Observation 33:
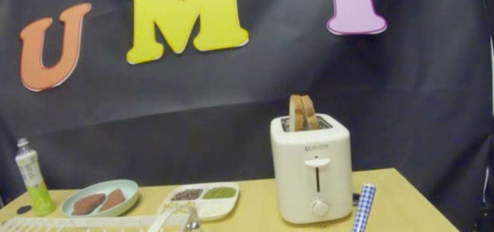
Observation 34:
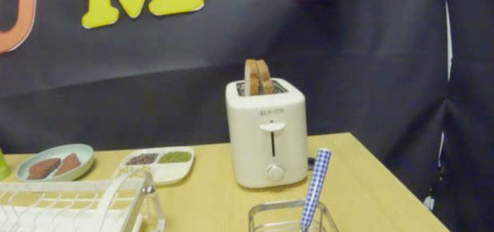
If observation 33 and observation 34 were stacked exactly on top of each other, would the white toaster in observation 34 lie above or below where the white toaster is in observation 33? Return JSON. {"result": "above"}
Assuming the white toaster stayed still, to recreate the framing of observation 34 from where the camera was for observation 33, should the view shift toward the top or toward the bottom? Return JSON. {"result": "toward the bottom"}
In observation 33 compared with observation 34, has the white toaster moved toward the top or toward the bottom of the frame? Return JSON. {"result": "toward the bottom"}
